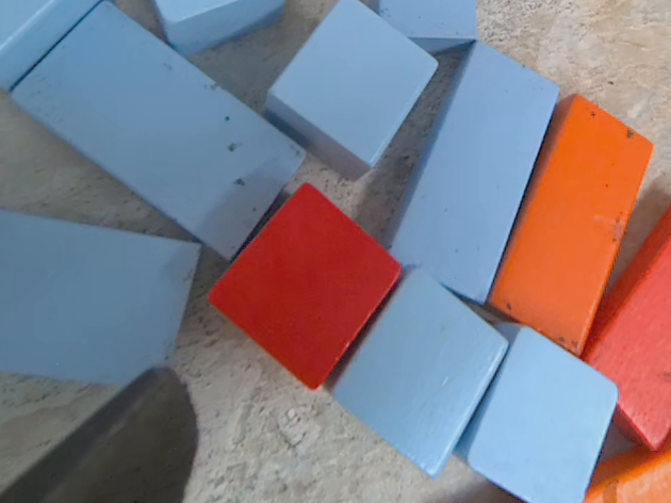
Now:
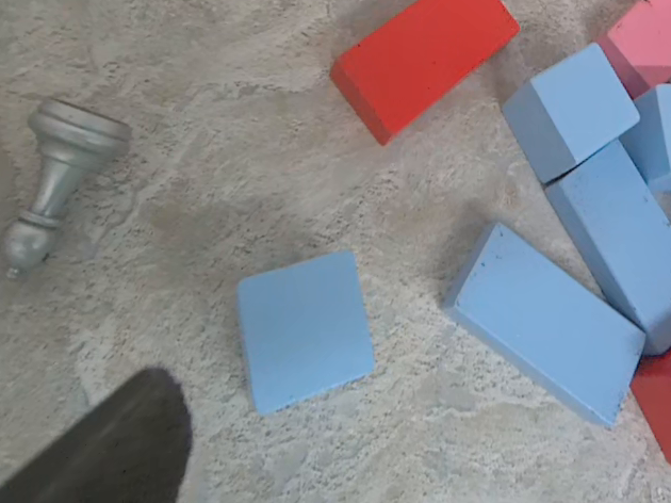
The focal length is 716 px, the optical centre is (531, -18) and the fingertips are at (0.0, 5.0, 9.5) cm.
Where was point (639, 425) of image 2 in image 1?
[245, 348]
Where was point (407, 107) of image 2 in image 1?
out of view
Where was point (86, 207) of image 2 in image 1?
out of view
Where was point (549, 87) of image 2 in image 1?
out of view
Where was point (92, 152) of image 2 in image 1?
out of view
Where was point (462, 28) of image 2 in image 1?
out of view
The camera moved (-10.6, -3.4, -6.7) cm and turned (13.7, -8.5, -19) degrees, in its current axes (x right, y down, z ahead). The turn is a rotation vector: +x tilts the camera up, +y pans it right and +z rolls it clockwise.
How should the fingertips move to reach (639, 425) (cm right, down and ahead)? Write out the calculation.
Same point in image 1: (245, 348)
Lens distortion: small
Without the rotation = (245, 348) rotated by (-13.7, 8.5, 19) degrees = (190, 448)
Parallax in x = 190 − 639 = -449 px
Pixels from centre = 190 − 531 = -341 px
Depth = (focal length × move right − pixels from centre × move ahead) / parallax = (716 × (-10.6) − (-341) × (-6.7)) / (-449) = (-7589.6 − 2284.7) / (-449) = -9874.3 / (-449) = 22.0 cm
Right of the camera ≈ 3.4 cm
Down from the camera ≈ 12.7 cm
Offset = (right, down, depth) − fingertips = (3.4, 12.7, 22.0) − (0.0, 5.0, 9.5) = (3.4, 7.7, 12.5) cm
Between the fingers? no
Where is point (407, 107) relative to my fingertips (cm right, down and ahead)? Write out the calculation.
Same point in image 1: out of view, so can't triangulate
Depth by eye ≈ 22.2 cm
Right of the camera ≈ -3.8 cm
Down from the camera ≈ 3.6 cm
Offset = (right, down, depth) − fingertips = (-3.8, 3.6, 22.2) − (0.0, 5.0, 9.5) = (-3.8, -1.4, 12.7) cm
Between the fingers? no
